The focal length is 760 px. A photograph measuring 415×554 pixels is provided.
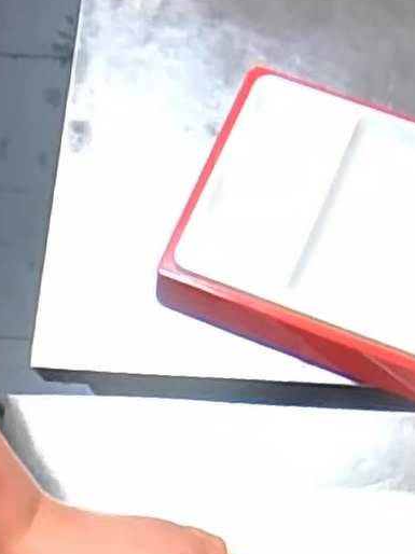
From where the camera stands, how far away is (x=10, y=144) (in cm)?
171.3

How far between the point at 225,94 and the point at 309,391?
0.842 feet

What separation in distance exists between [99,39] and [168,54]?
0.194 ft

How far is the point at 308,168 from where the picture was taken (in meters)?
0.554

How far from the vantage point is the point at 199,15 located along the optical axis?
0.673 metres

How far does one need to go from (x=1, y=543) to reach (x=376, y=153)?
37.1cm

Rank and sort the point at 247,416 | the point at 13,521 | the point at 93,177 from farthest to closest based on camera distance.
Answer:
the point at 93,177 → the point at 247,416 → the point at 13,521

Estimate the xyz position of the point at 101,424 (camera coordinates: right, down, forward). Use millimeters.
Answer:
(-76, 106, 544)

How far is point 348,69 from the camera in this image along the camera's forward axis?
0.640 m

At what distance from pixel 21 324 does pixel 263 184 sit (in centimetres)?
103.6

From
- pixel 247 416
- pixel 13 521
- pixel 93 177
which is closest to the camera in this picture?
pixel 13 521

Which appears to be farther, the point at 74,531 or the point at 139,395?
the point at 139,395

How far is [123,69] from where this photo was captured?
2.132 ft

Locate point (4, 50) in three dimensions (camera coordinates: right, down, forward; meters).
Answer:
(-0.476, -0.525, 1.925)

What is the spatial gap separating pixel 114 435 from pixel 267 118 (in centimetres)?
25.2

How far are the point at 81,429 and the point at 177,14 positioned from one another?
0.357m

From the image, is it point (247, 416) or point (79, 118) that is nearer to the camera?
point (247, 416)

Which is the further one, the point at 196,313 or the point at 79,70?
the point at 79,70

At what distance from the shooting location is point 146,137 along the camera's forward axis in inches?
24.97

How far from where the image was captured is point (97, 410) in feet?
1.787

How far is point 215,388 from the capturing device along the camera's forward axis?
21.43 inches

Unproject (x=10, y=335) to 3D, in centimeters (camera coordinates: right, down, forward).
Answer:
(-37.9, 11.6, 148.8)

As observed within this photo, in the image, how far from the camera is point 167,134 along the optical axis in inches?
24.89
